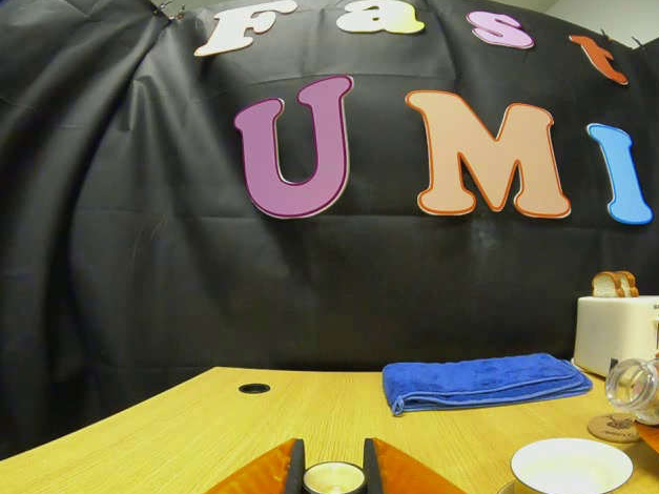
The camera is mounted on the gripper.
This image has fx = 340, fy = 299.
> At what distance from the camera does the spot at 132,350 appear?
597 millimetres, roughly.
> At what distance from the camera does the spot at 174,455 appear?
247 millimetres, roughly.
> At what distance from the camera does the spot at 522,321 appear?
584 millimetres, roughly.
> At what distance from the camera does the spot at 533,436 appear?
265 millimetres, roughly.
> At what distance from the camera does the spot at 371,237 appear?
651 millimetres, roughly.
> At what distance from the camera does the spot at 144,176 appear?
666 millimetres, roughly.
